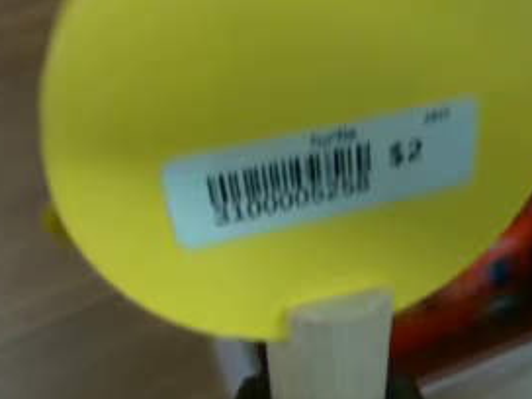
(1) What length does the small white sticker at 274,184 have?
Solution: roughly 30 mm
